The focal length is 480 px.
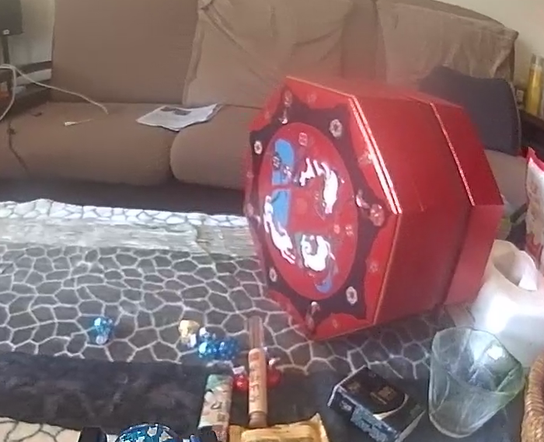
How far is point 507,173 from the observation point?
4.580 ft

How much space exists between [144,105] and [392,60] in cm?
88.3

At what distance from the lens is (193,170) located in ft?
3.98

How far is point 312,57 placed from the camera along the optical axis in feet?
5.17

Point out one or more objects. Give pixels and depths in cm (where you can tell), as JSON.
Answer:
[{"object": "red octagonal gift box", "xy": [367, 214], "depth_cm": 39.7}, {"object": "gold bar", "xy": [280, 441], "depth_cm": 34.8}, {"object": "small dark packet", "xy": [379, 406], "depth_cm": 38.2}, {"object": "glass", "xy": [472, 377]}]

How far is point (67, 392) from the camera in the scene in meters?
0.38

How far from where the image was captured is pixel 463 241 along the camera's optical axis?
1.421 ft

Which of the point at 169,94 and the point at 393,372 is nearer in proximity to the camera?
the point at 393,372

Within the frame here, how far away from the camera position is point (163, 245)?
2.157 feet

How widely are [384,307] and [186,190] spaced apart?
893mm

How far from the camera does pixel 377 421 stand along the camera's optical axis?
37.1cm

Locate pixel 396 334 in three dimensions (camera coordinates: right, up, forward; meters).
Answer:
(0.148, -0.123, 0.530)

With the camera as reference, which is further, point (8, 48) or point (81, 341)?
point (8, 48)

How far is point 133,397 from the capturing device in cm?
38.8

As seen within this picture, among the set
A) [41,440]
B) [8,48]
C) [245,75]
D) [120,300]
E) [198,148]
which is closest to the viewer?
[41,440]

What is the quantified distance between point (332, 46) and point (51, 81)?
1027 millimetres

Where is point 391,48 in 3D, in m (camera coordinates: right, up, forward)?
(0.455, 0.627, 1.627)

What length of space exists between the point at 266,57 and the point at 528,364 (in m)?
1.32
